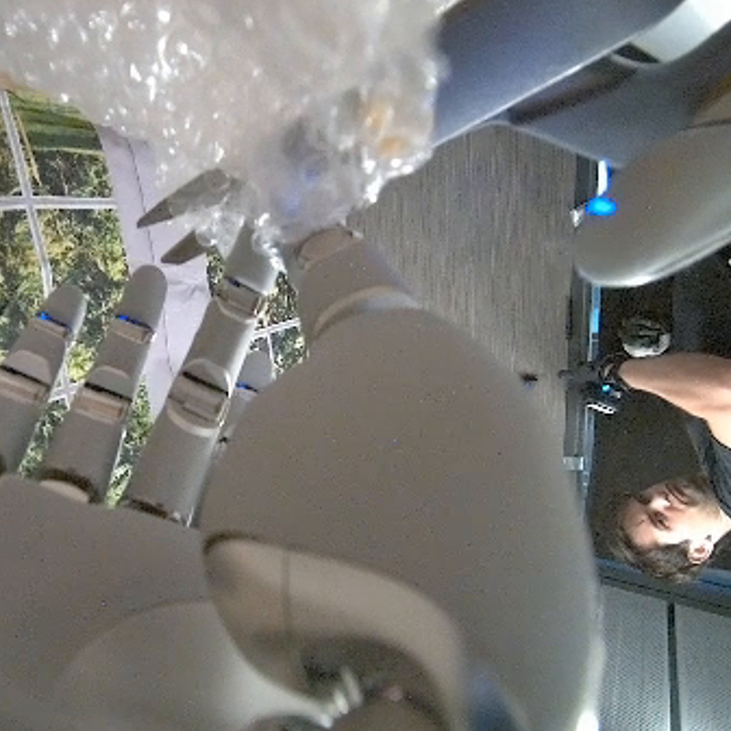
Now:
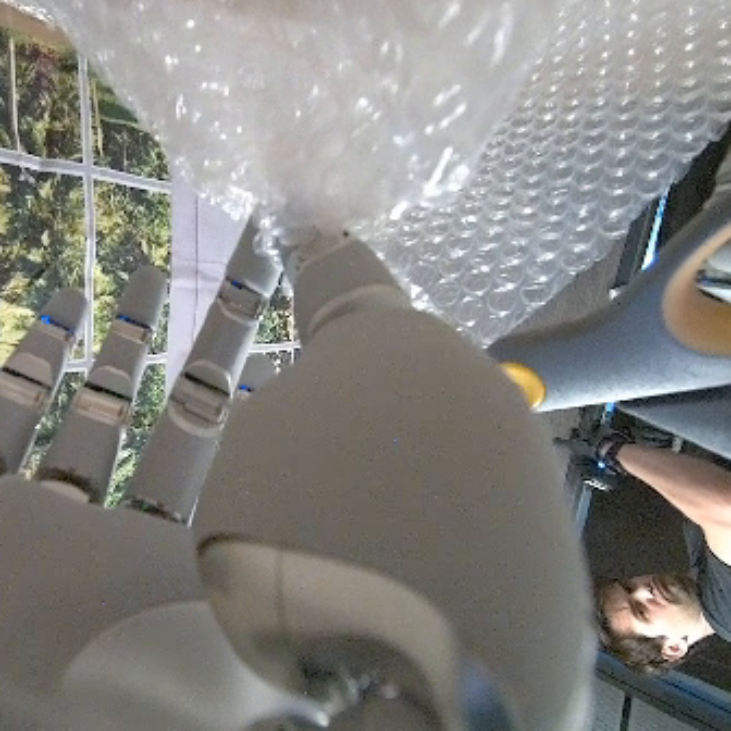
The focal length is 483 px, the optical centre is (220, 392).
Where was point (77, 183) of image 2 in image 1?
[20, 217]
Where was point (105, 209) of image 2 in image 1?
[54, 236]
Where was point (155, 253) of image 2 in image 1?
[112, 268]
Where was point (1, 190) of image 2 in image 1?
out of view
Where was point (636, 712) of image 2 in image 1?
[680, 618]
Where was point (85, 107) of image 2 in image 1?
[15, 142]
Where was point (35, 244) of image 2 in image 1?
out of view
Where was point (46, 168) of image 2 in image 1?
out of view
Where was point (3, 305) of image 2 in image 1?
out of view
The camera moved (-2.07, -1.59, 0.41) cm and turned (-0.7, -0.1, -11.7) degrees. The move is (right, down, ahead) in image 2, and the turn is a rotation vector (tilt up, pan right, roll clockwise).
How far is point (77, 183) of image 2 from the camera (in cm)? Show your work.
Match in image 1: (20, 217)
Lens distortion: small, but non-square pixels can throw off triangulation
Depth: about 52.2 cm
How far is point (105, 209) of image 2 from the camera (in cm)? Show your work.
Match in image 1: (54, 236)
Lens distortion: small, but non-square pixels can throw off triangulation
Depth: about 54.7 cm
